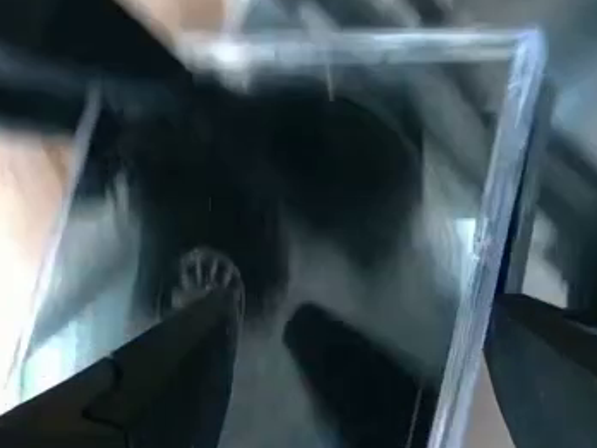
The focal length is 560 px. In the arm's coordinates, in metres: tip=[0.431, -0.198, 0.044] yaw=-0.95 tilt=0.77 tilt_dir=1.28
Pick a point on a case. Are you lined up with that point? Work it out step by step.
Case: pixel (333, 182)
Going straight down, the gripper lands at: (412, 325)
Gap right in the image ≈ -0.017 m
Gap up in the image ≈ 0.035 m
Image right, in the arm's axes = (cos(yaw), sin(yaw)) = (cos(-0.95), sin(-0.95)) = (0.582, -0.813)
Image up, in the arm's axes = (-sin(yaw), cos(yaw)) = (0.813, 0.582)
Move = gap right * image right + gap up * image up = -0.017 * (0.582, -0.813) + 0.035 * (0.813, 0.582) = (0.019, 0.034) m
New position = tip + move = (0.431, -0.198) + (0.019, 0.034) = (0.450, -0.164) m
Length of the move = sqrt(0.019^2 + 0.034^2) = 0.039 m
Lined up (within 0.02 m)? 0.039 >= 0.02, so no
